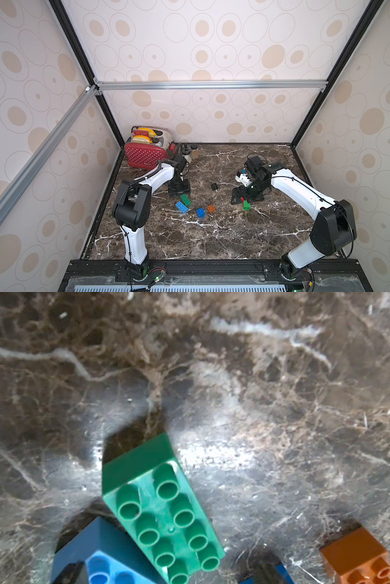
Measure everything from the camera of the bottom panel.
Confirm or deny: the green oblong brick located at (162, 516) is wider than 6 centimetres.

no

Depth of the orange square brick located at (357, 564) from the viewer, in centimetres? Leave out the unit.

16.6

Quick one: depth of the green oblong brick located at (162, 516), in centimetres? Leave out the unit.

11.2

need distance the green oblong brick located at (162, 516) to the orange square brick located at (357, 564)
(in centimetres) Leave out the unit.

13.6

